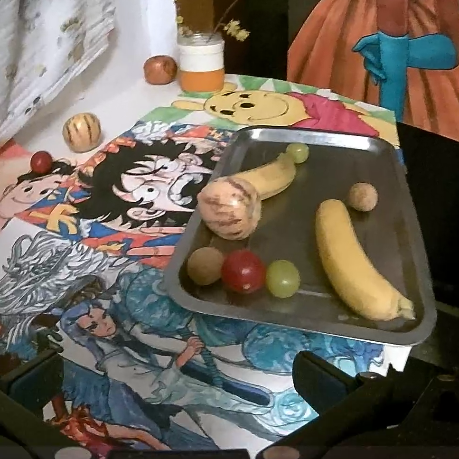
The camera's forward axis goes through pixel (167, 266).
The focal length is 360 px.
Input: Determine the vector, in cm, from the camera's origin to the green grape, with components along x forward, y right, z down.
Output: 36.7, 13.5, -13.0
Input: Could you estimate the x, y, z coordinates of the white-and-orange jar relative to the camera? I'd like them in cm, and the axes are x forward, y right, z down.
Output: 53.5, 4.1, -34.5
